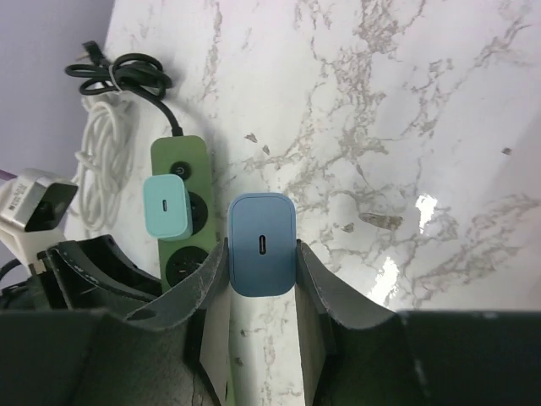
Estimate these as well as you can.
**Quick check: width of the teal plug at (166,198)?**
30 mm

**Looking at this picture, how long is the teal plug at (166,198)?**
45 mm

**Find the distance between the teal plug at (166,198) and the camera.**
224 mm

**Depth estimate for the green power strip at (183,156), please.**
271 mm

